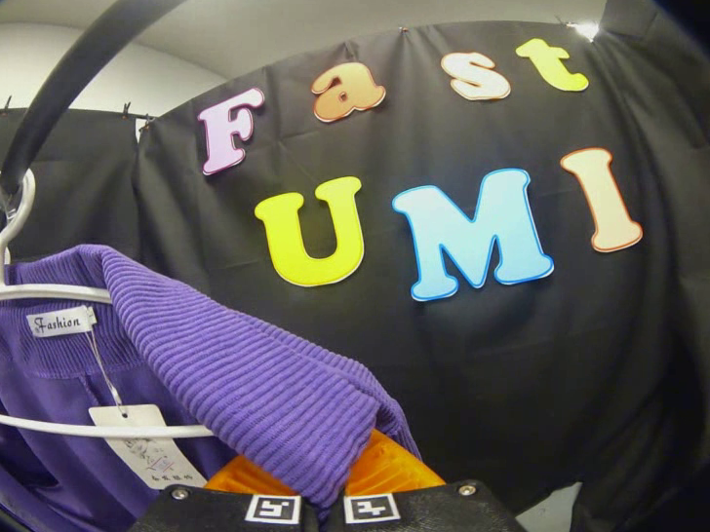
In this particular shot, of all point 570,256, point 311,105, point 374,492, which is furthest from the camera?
point 311,105

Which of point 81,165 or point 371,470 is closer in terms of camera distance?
point 371,470

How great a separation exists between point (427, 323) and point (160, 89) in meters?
2.34

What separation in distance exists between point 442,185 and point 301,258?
0.44 metres

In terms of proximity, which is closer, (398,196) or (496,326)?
(496,326)

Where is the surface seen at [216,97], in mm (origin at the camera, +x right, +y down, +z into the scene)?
(-519, -753, 965)

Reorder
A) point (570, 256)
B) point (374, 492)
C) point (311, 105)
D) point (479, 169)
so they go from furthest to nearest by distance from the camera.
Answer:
point (311, 105), point (479, 169), point (570, 256), point (374, 492)

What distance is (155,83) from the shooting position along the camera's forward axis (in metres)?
1.50

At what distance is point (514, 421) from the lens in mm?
627

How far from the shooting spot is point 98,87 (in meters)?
1.04

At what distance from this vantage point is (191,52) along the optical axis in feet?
5.86

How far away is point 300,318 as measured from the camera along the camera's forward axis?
0.83m

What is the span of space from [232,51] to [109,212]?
225.5 cm

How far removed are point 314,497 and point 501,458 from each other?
0.85 m

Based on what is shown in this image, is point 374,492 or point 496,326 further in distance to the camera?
point 496,326

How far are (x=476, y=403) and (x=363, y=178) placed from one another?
2.383 ft

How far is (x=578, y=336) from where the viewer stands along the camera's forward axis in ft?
2.00

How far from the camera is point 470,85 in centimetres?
72.9

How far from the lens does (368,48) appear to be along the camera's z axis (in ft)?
2.70

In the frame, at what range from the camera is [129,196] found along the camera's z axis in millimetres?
970

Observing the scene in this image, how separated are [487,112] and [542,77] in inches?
10.83

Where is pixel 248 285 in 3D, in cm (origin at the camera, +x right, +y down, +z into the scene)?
(-31.7, 6.8, 89.0)

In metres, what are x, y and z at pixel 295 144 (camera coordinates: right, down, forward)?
(-0.178, -0.429, 0.889)
